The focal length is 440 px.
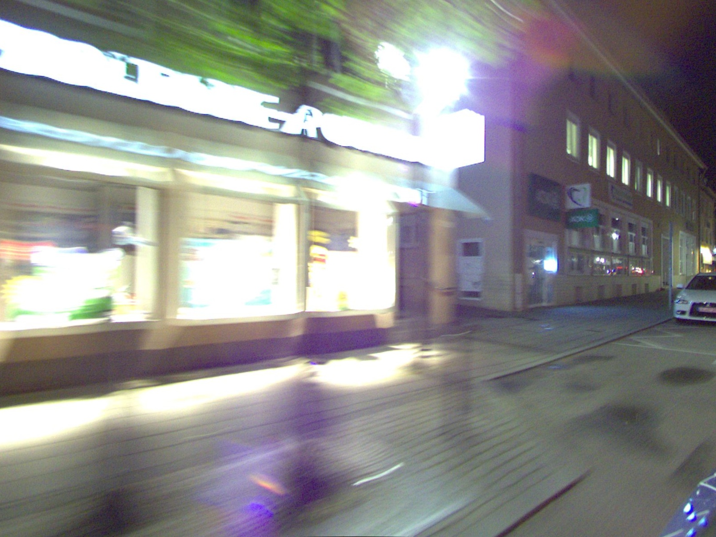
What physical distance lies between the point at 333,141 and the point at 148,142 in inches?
158

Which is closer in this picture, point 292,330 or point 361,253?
point 292,330

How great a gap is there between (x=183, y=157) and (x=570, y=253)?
54.0ft

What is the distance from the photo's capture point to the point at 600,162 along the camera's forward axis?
21194mm

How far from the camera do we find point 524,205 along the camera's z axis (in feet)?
50.6

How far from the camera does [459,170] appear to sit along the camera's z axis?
53.2ft

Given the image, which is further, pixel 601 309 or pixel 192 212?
pixel 601 309

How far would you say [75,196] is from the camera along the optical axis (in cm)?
960

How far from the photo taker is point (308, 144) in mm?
2896

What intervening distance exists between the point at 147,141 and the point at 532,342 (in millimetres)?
7521

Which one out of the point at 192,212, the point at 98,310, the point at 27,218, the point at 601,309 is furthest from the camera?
the point at 601,309

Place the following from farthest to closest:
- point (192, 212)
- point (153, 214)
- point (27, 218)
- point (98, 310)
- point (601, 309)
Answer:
point (601, 309) → point (27, 218) → point (192, 212) → point (98, 310) → point (153, 214)

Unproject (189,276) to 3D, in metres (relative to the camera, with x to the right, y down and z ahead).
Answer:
(-2.26, 0.11, 5.92)

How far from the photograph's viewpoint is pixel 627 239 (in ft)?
79.8

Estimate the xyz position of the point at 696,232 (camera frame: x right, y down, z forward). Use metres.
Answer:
(29.22, -2.94, 38.37)

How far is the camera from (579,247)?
741 inches

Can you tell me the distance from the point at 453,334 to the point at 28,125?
7.89 metres

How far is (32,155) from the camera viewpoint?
4979 millimetres

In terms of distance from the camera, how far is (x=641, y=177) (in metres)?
26.8

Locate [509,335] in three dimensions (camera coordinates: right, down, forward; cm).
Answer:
(326, 138, 955)

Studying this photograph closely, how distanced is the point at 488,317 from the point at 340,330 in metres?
6.24

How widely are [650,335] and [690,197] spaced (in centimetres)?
3452

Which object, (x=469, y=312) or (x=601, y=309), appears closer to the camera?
(x=469, y=312)
